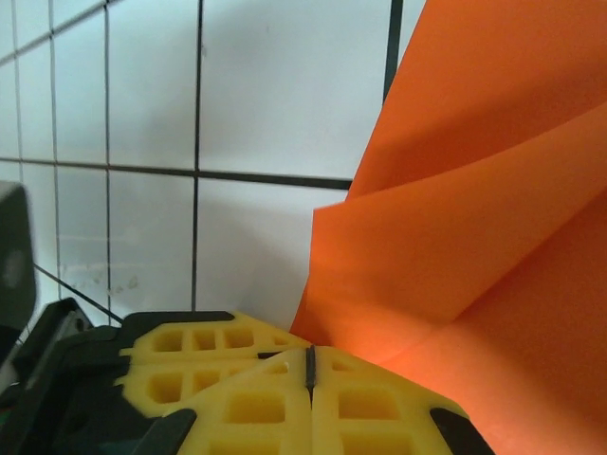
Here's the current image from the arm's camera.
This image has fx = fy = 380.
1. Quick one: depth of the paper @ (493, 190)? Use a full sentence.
In this image, the depth of the paper @ (493, 190) is roughly 8 cm.
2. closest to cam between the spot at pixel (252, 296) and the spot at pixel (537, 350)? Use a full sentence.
The spot at pixel (252, 296) and the spot at pixel (537, 350) differ in depth, and the closer of them is the spot at pixel (537, 350).
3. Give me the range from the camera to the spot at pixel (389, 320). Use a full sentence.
From the viewpoint of this photo, the spot at pixel (389, 320) is 11 cm away.
